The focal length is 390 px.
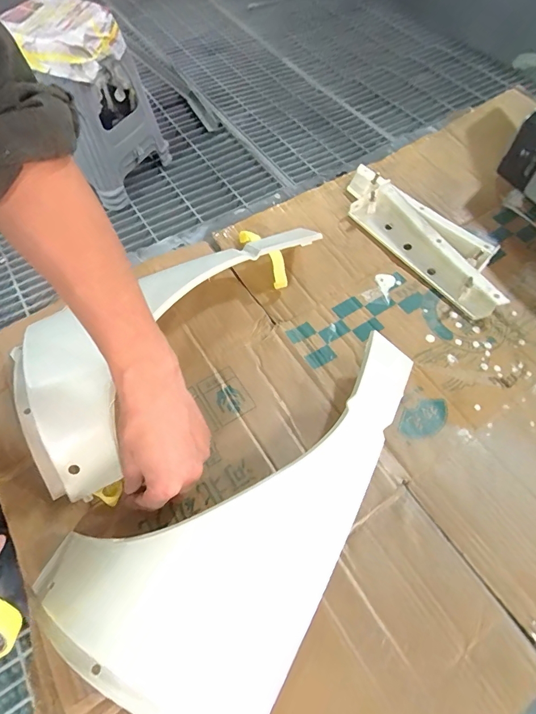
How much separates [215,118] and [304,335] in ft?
5.759

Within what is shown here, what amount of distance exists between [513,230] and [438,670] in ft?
1.851

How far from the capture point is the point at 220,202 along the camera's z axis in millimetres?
1583

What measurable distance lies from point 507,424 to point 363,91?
7.322ft

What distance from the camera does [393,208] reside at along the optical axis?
0.558 metres

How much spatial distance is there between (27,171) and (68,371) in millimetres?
195

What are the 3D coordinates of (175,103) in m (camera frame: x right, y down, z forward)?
(-0.454, -1.239, 1.886)

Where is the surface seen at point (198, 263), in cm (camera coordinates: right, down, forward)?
(-9.6, -12.9, 53.1)

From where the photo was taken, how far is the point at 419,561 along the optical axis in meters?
0.360

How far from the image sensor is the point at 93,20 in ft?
3.902

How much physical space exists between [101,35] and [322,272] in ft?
4.090

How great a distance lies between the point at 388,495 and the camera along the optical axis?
386 millimetres

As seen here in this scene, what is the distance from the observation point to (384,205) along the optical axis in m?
0.564

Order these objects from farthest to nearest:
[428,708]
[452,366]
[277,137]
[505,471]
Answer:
[277,137]
[452,366]
[505,471]
[428,708]

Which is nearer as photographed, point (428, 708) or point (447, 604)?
point (428, 708)

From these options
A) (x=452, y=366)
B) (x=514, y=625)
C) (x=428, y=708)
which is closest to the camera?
(x=428, y=708)

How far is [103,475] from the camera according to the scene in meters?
0.374

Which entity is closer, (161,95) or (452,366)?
(452,366)

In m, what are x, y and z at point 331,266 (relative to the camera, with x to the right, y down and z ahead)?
(0.091, -0.129, 0.548)

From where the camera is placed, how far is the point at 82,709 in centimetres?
31.7

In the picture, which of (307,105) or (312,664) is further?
(307,105)

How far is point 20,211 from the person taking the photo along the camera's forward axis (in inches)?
10.08

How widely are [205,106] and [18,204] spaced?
1959 millimetres
